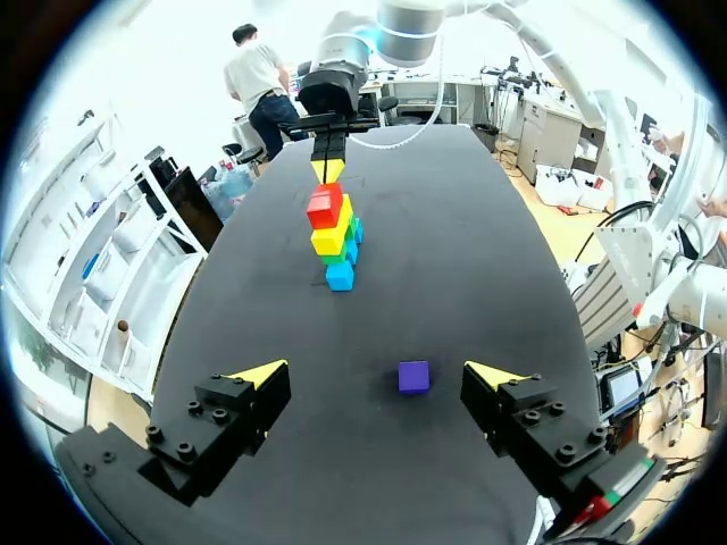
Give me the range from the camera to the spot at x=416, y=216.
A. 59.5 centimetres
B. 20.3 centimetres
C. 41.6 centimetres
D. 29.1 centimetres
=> C
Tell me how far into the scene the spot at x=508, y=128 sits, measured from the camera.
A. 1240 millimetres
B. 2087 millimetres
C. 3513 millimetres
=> B
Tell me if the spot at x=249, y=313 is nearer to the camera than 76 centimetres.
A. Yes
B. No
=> A
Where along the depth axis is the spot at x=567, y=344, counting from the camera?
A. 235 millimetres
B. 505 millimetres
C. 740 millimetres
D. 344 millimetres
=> A
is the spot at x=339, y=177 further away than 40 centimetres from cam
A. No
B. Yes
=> B
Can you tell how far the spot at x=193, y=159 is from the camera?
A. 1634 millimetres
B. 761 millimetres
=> A
